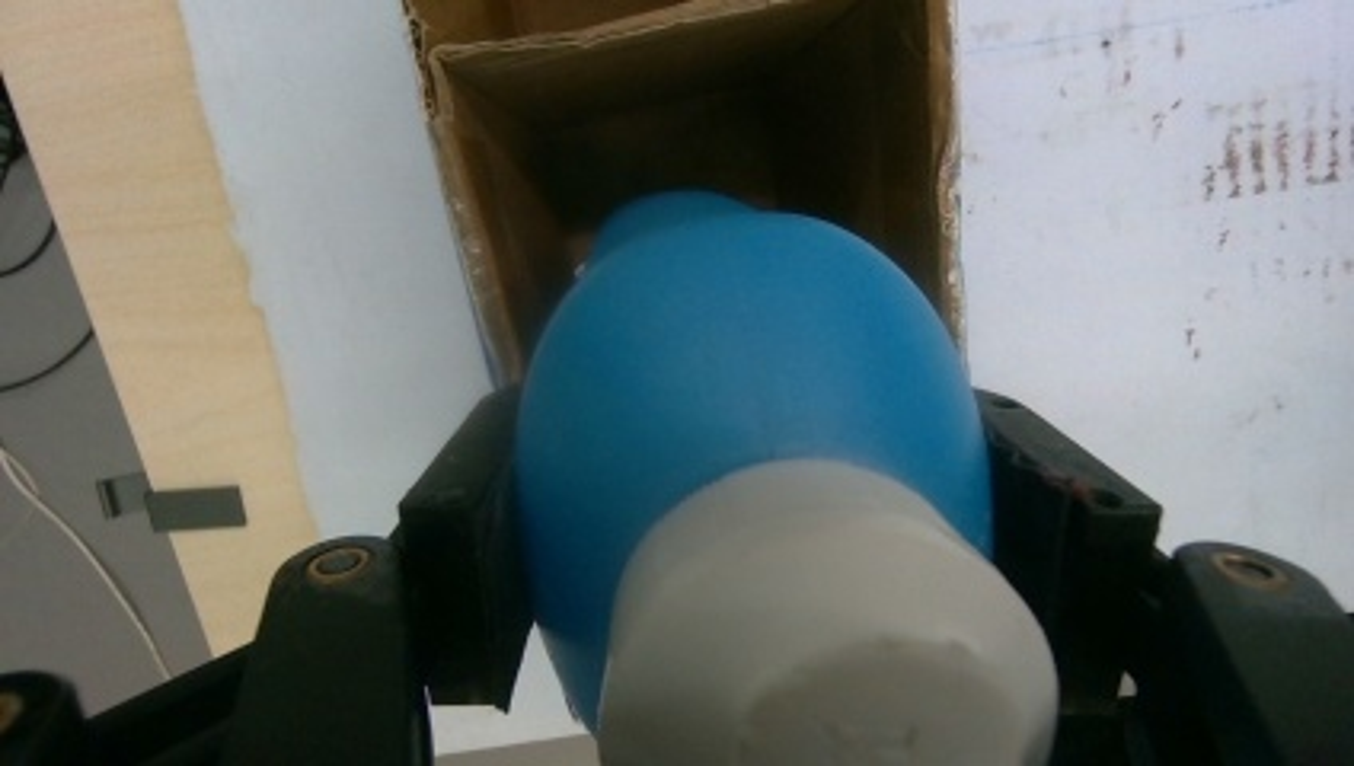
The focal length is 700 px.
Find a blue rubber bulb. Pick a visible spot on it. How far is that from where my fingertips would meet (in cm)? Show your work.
Where the fingertips would meet: at (736, 430), depth ~ 11.4 cm
Blue rubber bulb: at (745, 346), depth ~ 7.4 cm
Ahead = object depth - fingertip depth = 7.4 - 11.4 = -4.0 cm
Right of the fingertips ~ -0.2 cm
Down from the fingertips ~ -1.2 cm
Distance = sqrt(ahead**2 + right**2 + down**2) = sqrt((-4.0)**2 + (-0.2)**2 + (-1.2)**2) = 4.2 cm
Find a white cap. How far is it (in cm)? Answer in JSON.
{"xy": [828, 643], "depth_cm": 4.9}
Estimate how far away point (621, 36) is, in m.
0.13
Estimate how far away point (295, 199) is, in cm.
29.7
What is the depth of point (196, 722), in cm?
6.4
